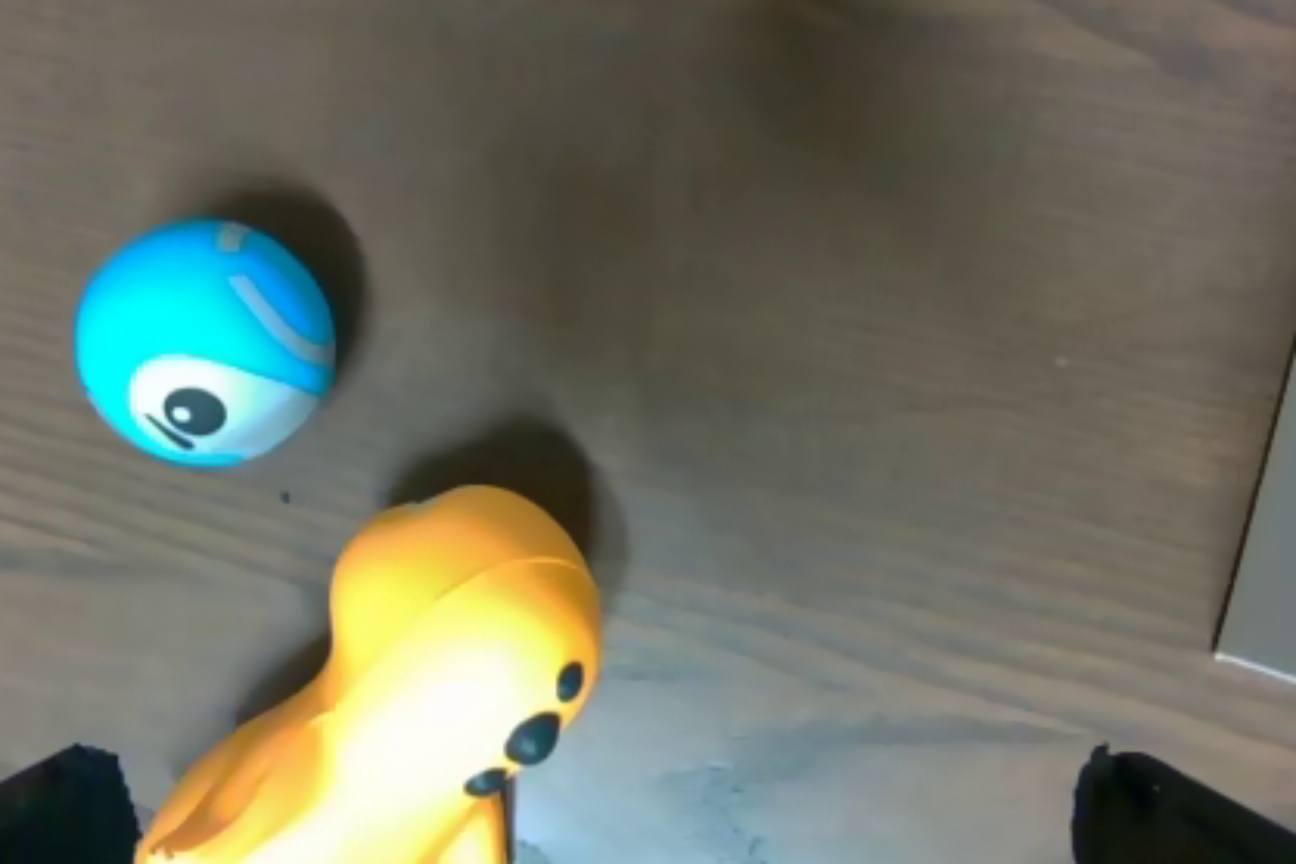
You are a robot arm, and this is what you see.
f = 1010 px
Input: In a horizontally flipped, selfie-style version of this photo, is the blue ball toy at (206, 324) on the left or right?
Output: Right.
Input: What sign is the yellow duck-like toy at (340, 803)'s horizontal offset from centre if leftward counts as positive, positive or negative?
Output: Positive.
